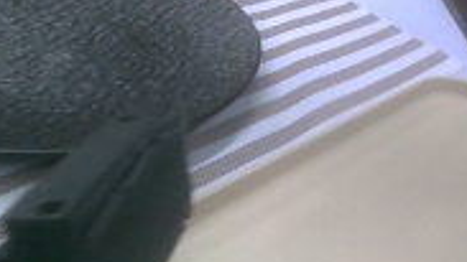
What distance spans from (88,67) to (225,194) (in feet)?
0.394

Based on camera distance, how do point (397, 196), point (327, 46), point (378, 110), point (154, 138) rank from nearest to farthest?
point (154, 138) < point (397, 196) < point (378, 110) < point (327, 46)

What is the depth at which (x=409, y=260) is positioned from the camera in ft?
0.783

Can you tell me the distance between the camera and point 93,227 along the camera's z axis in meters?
0.076

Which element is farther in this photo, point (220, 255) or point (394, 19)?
point (394, 19)

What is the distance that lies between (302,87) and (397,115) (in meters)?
0.061

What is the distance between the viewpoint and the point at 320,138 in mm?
286

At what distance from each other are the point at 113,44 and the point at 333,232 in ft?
0.582

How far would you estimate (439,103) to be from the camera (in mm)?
335

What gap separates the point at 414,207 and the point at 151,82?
15.6 cm

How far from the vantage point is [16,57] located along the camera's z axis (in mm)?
323

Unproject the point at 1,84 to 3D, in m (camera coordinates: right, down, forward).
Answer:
(-0.113, -0.024, 0.302)

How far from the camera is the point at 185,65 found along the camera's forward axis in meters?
0.329

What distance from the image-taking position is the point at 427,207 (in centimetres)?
26.5

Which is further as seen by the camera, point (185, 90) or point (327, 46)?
point (327, 46)

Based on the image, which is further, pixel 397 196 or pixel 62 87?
pixel 62 87

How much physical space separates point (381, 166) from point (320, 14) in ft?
0.575

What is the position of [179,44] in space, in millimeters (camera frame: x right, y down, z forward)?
(-31, -53, 345)

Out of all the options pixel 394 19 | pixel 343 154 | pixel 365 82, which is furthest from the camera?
pixel 394 19

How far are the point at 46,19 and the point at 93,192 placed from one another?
30.2 centimetres

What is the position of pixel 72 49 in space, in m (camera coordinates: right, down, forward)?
(-0.089, -0.047, 0.335)

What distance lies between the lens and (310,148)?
11.11 inches

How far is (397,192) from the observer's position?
272 mm
